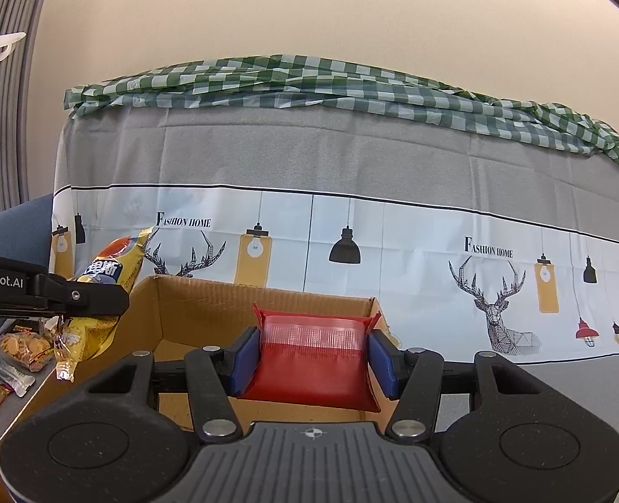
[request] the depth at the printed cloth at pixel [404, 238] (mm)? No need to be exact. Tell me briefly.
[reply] Around 582 millimetres.
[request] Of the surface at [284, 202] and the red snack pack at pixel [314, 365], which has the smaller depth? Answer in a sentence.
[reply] It looks like the red snack pack at pixel [314, 365] is nearer.
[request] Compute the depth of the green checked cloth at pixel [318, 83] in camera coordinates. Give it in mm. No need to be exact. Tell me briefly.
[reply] Roughly 571 millimetres from the viewpoint.
